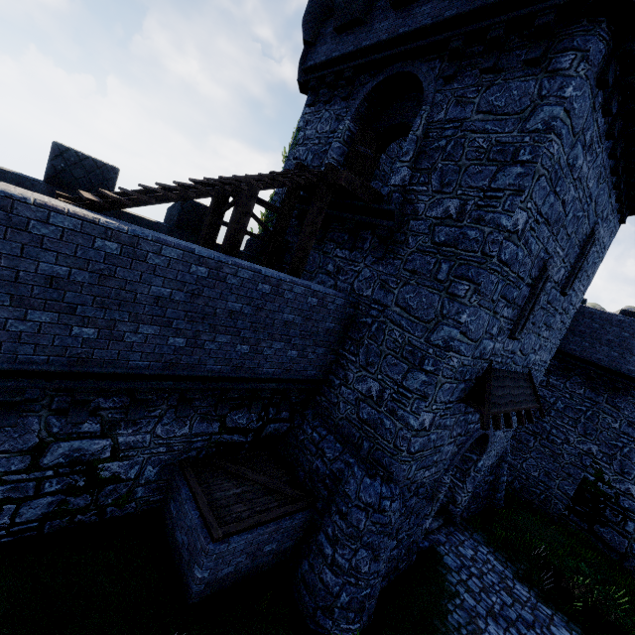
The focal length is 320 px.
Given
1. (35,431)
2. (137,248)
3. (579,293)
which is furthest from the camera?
(579,293)

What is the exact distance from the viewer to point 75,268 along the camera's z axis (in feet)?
16.1

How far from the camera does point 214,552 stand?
6.38m

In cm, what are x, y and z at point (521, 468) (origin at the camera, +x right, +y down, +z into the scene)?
(1124, 834, 1750)

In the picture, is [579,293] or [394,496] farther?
[579,293]

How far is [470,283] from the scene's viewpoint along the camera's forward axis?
7.13 metres

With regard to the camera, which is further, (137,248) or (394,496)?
(394,496)

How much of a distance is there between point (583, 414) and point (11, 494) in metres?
21.7

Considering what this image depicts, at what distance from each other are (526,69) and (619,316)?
14.1m

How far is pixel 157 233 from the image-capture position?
5988mm

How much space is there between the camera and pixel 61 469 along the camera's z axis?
6.32 meters

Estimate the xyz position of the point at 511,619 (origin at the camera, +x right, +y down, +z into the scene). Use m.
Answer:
(5.45, 8.49, 8.92)

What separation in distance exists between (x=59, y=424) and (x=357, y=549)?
674cm

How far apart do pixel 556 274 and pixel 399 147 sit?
8958 mm

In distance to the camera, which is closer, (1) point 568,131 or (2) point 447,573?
(1) point 568,131

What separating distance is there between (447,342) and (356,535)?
16.0 ft

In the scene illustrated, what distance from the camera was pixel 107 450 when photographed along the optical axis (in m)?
6.77

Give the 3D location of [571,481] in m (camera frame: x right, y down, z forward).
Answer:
(12.75, 8.26, 15.97)

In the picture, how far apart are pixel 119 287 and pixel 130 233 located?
0.92 m

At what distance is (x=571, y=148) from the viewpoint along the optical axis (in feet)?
23.4

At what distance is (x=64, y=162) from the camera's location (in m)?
7.52

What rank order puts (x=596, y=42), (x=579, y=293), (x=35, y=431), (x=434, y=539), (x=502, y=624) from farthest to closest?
(x=579, y=293) → (x=434, y=539) → (x=502, y=624) → (x=596, y=42) → (x=35, y=431)

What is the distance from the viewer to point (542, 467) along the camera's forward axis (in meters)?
16.9
